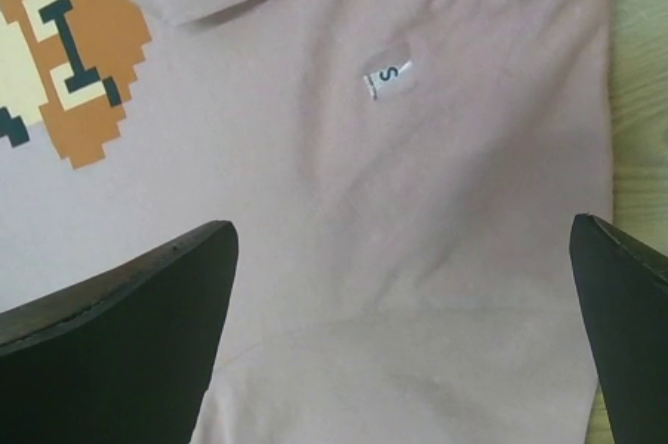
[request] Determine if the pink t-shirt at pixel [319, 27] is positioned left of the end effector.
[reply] Yep.
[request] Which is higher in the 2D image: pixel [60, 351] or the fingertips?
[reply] In the 2D image, the fingertips appear higher than pixel [60, 351].
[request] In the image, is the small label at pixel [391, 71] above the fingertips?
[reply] Yep.
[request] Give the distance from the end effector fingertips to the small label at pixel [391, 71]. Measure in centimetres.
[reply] I estimate 9.2 cm.
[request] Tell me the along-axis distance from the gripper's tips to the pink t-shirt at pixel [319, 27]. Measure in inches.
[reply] Roughly 4.2 in.
